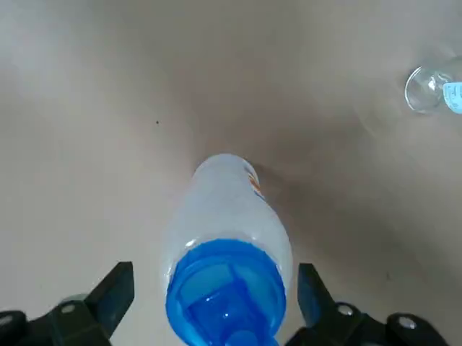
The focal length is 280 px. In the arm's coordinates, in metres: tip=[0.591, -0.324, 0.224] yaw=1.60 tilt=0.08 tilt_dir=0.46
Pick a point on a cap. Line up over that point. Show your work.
Cap: pixel (226, 295)
Spot straight below the gripper: (217, 267)
Gap right in the picture ≈ 0.005 m
Gap up in the picture ≈ 0.011 m, after correcting for the viewing angle (in raw pixels, the point is below the landing spot)
Picture right, in the arm's axes = (cos(yaw), sin(yaw)) = (cos(1.60), sin(1.60)) = (-0.029, 1.000)
Picture up, in the arm's axes = (-sin(yaw), cos(yaw)) = (-1.000, -0.029)
Move = gap right × picture right + gap up × picture up = 0.005 × (-0.029, 1.000) + 0.011 × (-1.000, -0.029) = (-0.011, 0.005) m
Goal = tip + move = (0.591, -0.324) + (-0.011, 0.005) = (0.580, -0.319) m
Distance to move = √((-0.011)² + 0.005²) = 0.012 m
Lined up to begin with (within 0.02 m)? 0.012 < 0.02, so yes
